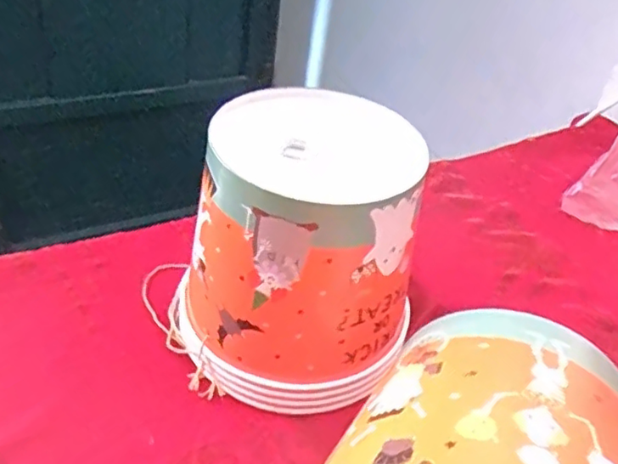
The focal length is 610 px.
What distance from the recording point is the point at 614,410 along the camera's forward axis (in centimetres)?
26.6

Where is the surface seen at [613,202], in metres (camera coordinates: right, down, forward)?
(0.304, -0.029, 0.607)

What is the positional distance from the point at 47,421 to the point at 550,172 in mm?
555

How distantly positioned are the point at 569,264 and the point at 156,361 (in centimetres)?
37.4

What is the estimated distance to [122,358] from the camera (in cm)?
41.6

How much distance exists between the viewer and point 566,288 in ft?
1.721

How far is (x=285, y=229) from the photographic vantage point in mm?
324

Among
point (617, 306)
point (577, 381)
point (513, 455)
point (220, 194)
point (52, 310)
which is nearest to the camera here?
point (513, 455)

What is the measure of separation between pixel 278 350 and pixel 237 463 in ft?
0.236

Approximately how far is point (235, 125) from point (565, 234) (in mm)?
374

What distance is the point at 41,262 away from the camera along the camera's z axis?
48.2 cm

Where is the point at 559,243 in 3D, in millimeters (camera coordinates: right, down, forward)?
(237, 11, 577)

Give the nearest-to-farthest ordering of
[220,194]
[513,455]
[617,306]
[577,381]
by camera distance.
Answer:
[513,455] < [577,381] < [220,194] < [617,306]

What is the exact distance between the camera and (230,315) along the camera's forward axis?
37.0cm

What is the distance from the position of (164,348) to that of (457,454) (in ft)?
0.838

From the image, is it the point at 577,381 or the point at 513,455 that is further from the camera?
the point at 577,381

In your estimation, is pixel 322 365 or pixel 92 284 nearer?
pixel 322 365

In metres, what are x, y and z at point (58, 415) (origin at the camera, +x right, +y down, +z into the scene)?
(-0.155, 0.113, 0.377)

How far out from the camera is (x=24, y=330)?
16.78 inches

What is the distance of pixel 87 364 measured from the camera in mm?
410

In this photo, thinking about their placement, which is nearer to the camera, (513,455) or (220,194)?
(513,455)

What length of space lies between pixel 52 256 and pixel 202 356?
0.175 m

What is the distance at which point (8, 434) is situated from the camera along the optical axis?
363 mm
